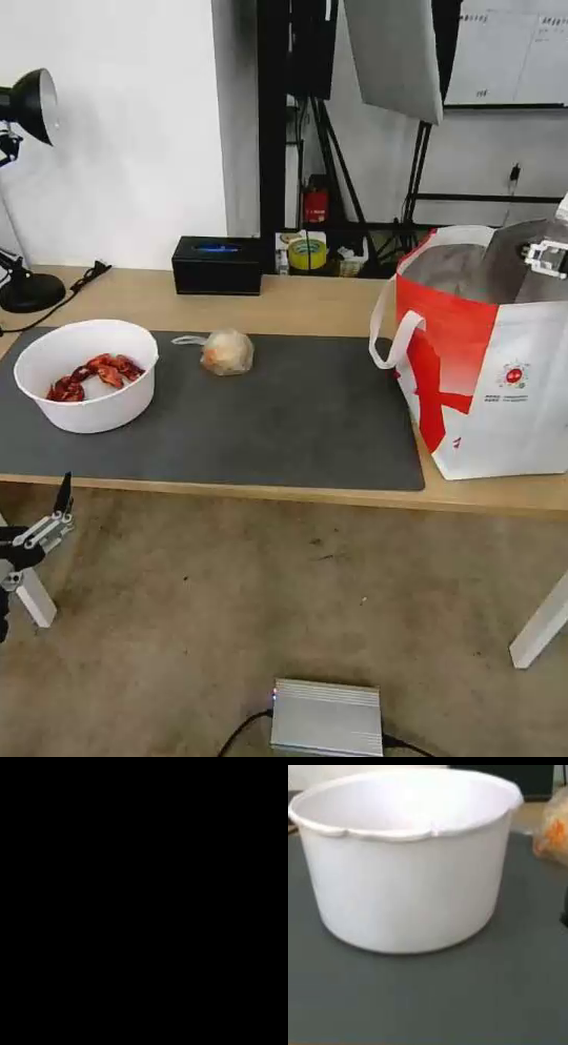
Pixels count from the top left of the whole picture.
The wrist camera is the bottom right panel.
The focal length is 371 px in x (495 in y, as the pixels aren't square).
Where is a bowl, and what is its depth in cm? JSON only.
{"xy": [410, 854], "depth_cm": 28.6}
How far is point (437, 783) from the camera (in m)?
0.463
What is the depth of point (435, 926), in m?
0.321
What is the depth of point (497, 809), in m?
0.394
